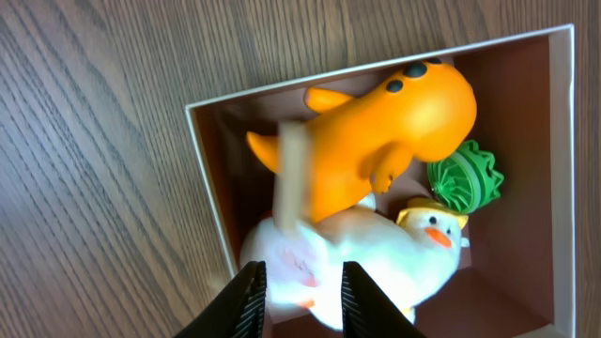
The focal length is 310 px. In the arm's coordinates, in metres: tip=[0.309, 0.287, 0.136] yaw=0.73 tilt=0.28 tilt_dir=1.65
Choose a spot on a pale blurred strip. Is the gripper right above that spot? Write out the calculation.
Pale blurred strip: pixel (293, 178)
Spot straight below the gripper: (266, 176)
Offset right in the picture ≈ 0.011 m
Offset up in the picture ≈ 0.013 m
Picture right, in the arm's axes = (cos(yaw), sin(yaw)) = (cos(0.73), sin(0.73)) = (0.745, 0.667)
Picture up, in the arm's axes = (-sin(yaw), cos(yaw)) = (-0.667, 0.745)
Move = offset right * picture right + offset up * picture up = 0.011 * (0.745, 0.667) + 0.013 * (-0.667, 0.745) = (0.000, 0.017) m
Goal = tip + move = (0.309, 0.287) + (0.000, 0.017) = (0.309, 0.304) m
Length of the move = sqrt(0.000^2 + 0.017^2) = 0.017 m
Lined up (within 0.02 m)? 0.017 < 0.02, so yes
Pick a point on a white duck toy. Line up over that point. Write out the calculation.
White duck toy: pixel (377, 253)
Spot straight below the gripper: (266, 176)
Offset right in the picture ≈ 0.058 m
Offset up in the picture ≈ -0.031 m
Picture right, in the arm's axes = (cos(yaw), sin(yaw)) = (cos(0.73), sin(0.73)) = (0.745, 0.667)
Picture up, in the arm's axes = (-sin(yaw), cos(yaw)) = (-0.667, 0.745)
Move = offset right * picture right + offset up * picture up = 0.058 * (0.745, 0.667) + (-0.031) * (-0.667, 0.745) = (0.064, 0.016) m
Goal = tip + move = (0.309, 0.287) + (0.064, 0.016) = (0.373, 0.303) m
Length of the move = sqrt(0.064^2 + 0.016^2) = 0.066 m
Lined up to begin with (within 0.02 m)? 0.066 >= 0.02, so no
